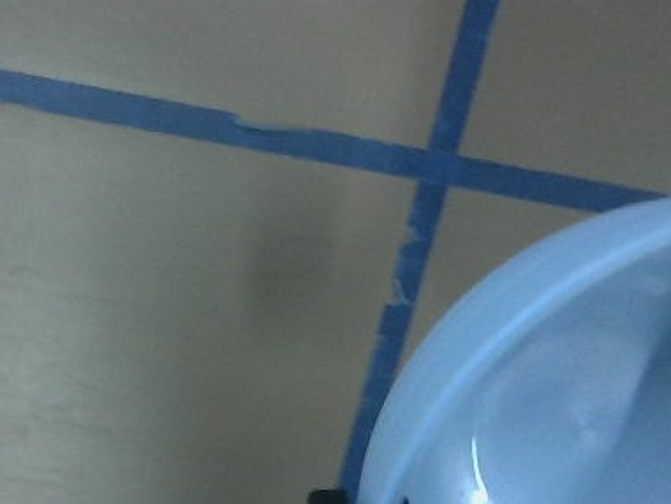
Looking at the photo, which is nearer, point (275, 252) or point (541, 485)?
point (541, 485)

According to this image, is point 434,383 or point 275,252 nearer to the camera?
point 434,383

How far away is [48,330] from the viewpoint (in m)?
0.254

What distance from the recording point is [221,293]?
25.9cm

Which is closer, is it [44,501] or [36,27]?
[36,27]

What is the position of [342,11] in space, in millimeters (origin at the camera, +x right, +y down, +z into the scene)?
(2, -71, 245)

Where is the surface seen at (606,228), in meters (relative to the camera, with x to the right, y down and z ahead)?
(0.054, -0.005, 0.169)

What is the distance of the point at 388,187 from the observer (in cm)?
25.9

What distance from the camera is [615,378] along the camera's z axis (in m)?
0.186

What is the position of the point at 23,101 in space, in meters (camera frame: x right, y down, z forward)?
(-0.092, -0.044, 0.237)

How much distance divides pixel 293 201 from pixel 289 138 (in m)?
0.020

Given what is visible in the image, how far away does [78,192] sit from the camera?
246mm

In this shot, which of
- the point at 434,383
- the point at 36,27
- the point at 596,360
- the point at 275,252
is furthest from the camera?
the point at 275,252

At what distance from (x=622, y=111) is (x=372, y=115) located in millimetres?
79

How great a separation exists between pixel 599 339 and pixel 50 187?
16.1 centimetres

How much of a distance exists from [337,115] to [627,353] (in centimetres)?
11.3

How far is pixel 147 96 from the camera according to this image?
242mm

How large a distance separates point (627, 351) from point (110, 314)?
0.154 metres

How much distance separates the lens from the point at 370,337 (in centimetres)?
27.0

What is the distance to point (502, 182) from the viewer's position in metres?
0.264

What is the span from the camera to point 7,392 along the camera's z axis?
0.257 meters

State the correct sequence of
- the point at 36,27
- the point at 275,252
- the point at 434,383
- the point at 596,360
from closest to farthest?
the point at 434,383 → the point at 596,360 → the point at 36,27 → the point at 275,252
